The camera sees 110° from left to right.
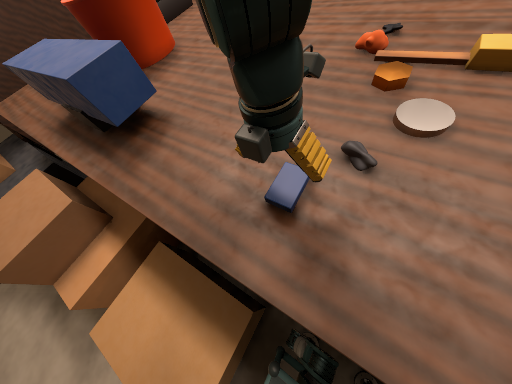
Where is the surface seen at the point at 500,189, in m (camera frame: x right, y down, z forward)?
(0.378, -0.004, 0.278)

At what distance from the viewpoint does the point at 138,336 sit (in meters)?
0.78

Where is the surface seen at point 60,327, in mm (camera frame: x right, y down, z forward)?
(-1275, 884, 1175)

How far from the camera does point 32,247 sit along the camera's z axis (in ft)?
2.58

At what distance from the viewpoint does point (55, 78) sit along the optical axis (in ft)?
1.36

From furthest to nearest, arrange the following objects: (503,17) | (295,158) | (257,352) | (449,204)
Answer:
1. (257,352)
2. (503,17)
3. (449,204)
4. (295,158)

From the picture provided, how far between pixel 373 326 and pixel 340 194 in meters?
0.20

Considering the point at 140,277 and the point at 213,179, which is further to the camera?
the point at 140,277

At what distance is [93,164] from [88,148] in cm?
9.7

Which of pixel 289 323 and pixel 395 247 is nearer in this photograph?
pixel 395 247

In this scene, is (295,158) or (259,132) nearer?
(259,132)

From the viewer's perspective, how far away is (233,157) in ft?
1.41

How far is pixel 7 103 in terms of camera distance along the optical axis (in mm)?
977

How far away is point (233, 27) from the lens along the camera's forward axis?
0.369 ft

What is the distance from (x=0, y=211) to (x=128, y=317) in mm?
870

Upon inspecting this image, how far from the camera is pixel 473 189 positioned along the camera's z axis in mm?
286

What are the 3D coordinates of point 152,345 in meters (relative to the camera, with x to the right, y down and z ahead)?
(-0.431, 0.639, 0.751)

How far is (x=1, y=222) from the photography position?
0.88 meters

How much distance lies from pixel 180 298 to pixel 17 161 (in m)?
1.53

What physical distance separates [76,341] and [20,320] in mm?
559

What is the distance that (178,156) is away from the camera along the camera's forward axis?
0.47 metres

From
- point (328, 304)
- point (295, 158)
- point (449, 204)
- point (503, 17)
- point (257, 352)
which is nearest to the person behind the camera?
point (295, 158)

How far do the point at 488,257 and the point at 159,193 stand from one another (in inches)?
22.69
